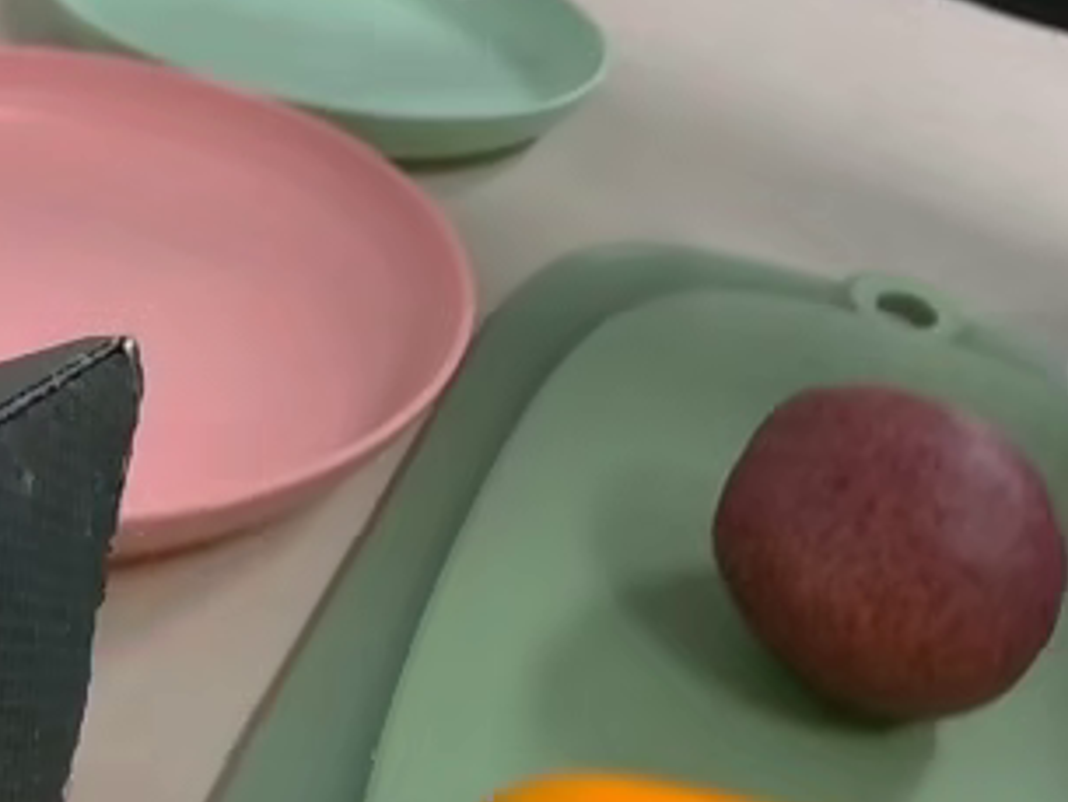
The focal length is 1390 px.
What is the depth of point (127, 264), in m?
0.327
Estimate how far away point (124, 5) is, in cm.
46.7
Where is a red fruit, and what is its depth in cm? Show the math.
Location: (887, 537)
Edges: (731, 474), (1048, 632)
Size in pixels = sqrt((1048 - 731)^2 + (632 - 474)^2) = 354 px
True size: about 6.0 cm
Distance from the camera = focal length * true size / size in pixels = 1390 * 6.0 / 354 = 23.6 cm
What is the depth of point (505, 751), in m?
0.224
